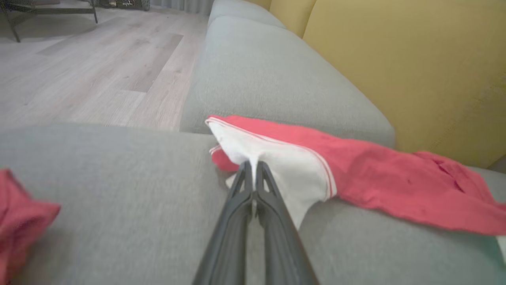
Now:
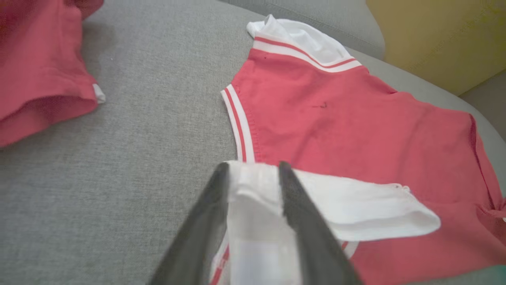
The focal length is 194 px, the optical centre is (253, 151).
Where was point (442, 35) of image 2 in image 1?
[454, 115]
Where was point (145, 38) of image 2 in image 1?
[107, 244]
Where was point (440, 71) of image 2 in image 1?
[464, 148]
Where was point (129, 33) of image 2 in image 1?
[88, 240]
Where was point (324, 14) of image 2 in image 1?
[322, 117]
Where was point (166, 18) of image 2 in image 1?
[141, 199]
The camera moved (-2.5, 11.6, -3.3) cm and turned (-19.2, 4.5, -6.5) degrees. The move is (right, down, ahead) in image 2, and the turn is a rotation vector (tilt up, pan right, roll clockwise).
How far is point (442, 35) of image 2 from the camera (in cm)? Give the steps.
Same point in image 1: (454, 115)
Lens distortion: too large to triangulate
Estimated depth ≈ 46.2 cm
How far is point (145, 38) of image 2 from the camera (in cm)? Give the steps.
Same point in image 1: (107, 244)
Lens distortion: too large to triangulate
Estimated depth ≈ 17.9 cm
